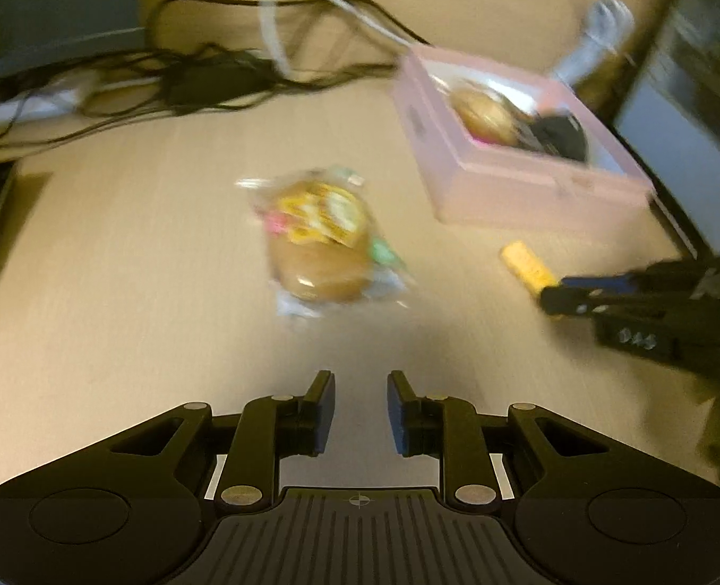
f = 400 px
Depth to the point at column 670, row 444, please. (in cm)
20.4 cm
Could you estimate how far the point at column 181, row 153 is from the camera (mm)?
283 mm
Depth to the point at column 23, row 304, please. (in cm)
18.1 cm
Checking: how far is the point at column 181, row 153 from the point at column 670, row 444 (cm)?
43.2 cm
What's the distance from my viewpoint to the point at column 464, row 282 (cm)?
25.4 cm
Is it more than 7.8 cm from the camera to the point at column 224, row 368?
yep
